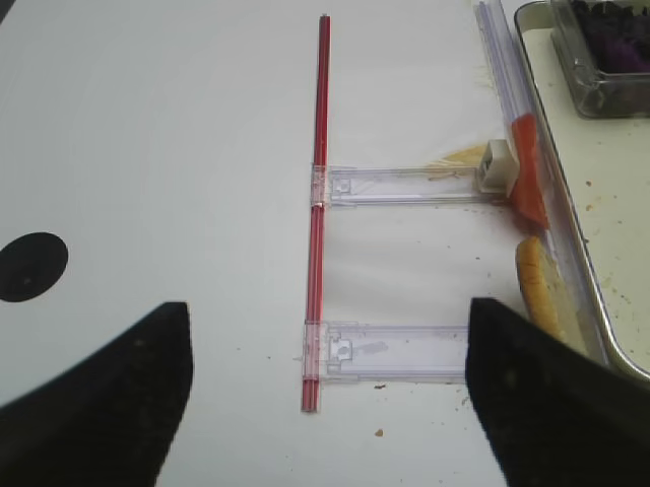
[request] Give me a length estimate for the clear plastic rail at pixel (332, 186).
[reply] 13.3 centimeters
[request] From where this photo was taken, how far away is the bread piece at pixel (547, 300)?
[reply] 26.1 centimeters
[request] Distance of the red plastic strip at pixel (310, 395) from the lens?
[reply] 32.3 centimeters
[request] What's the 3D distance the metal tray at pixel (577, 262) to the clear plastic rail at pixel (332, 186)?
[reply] 19.1 centimeters
